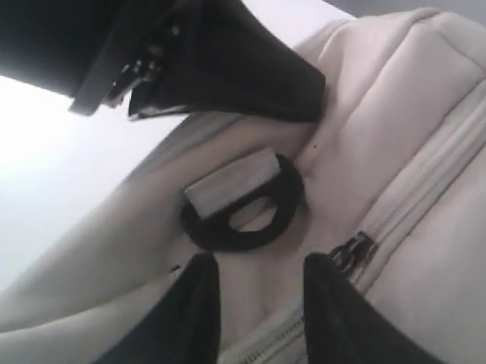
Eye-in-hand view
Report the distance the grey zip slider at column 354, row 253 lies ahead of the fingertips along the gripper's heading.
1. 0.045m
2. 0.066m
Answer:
1
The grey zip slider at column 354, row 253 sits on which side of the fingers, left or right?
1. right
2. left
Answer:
1
